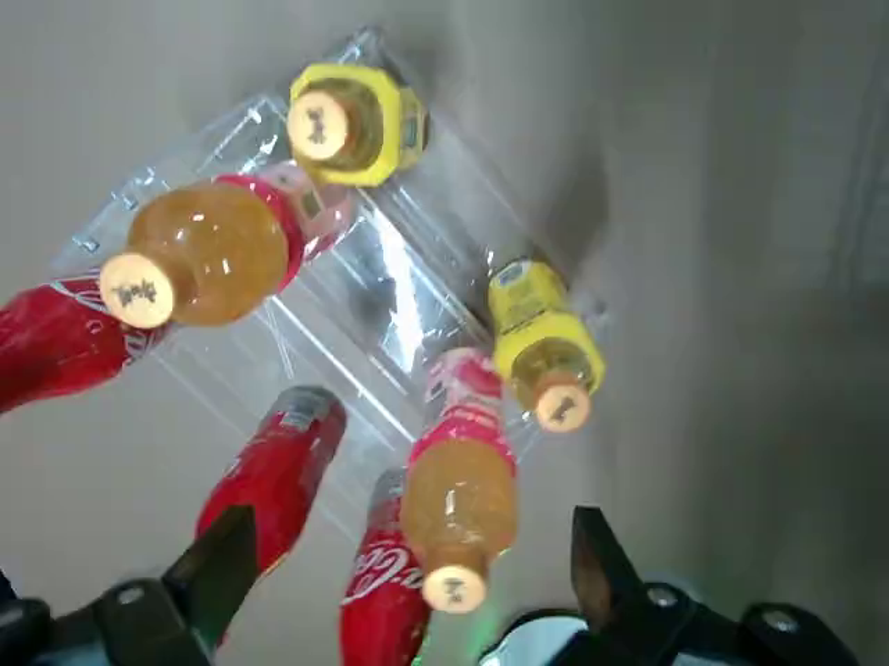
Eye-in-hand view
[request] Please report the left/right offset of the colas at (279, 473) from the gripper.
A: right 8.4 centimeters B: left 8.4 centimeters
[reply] B
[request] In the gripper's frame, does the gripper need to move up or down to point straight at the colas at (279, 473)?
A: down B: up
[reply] A
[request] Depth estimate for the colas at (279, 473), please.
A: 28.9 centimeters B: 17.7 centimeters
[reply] A
